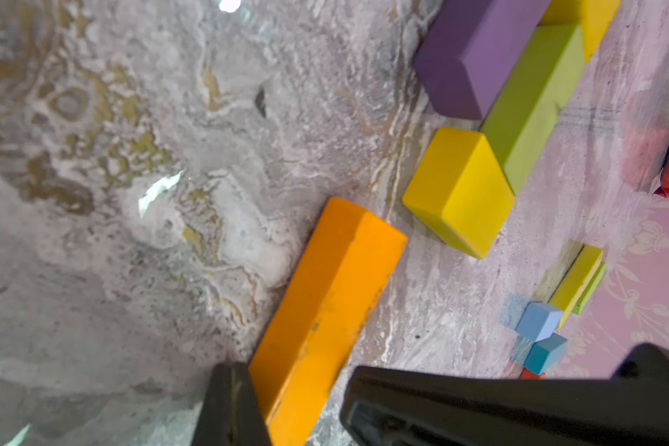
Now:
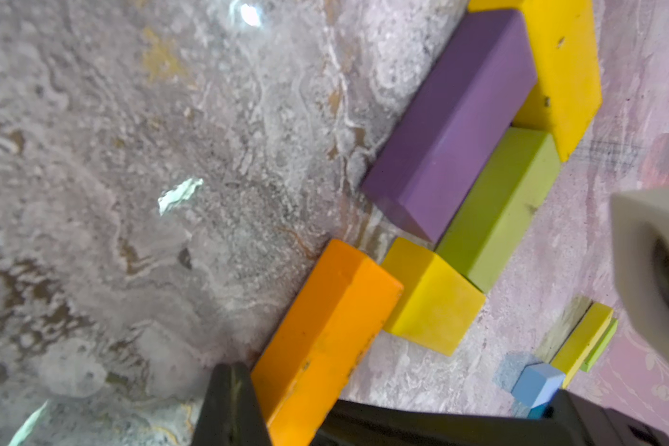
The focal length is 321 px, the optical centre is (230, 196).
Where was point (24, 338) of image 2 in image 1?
[112, 163]
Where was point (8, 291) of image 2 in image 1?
[100, 100]
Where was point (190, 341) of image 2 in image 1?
[259, 204]
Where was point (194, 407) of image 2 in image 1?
[259, 284]
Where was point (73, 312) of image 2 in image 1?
[158, 143]
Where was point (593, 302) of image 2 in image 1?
[584, 245]
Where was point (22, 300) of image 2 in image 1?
[112, 115]
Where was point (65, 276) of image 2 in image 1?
[153, 96]
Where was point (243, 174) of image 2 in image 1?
[316, 17]
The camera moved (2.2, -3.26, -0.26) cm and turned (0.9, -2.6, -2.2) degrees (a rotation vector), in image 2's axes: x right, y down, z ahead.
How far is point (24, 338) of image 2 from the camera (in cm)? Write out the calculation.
Same point in image 1: (112, 163)
Lens distortion: small, but non-square pixels can throw off triangulation
Depth ≈ 6.5 cm
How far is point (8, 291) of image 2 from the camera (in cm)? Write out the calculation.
Same point in image 1: (100, 100)
Lens distortion: small
Without the rotation = (100, 100) rotated by (-0.9, 2.6, 2.2) degrees = (121, 102)
Parallax in y = 102 − 291 = -189 px
Pixels from centre = 102 − 196 = -94 px
Depth = (focal length × move down − pixels from centre × move ahead) ÷ parallax = (321 × (-3.26) − (-94) × (-0.26)) ÷ (-189) = (-1046.46 − 24.44) ÷ (-189) = -1070.9 ÷ (-189) = 5.7 cm
